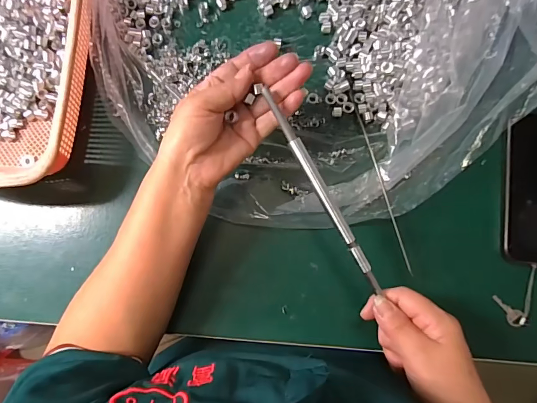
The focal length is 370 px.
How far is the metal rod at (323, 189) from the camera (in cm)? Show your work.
Opposite edges: (259, 83), (381, 293)
Physical size ≈ 22.0 cm
Size in the image = √((381 - 259)² + (293 - 83)²) = 243 px
Distance from the camera = focal length × physical size / size in the image = 370 × 22.0 / 243 = 33.5 cm
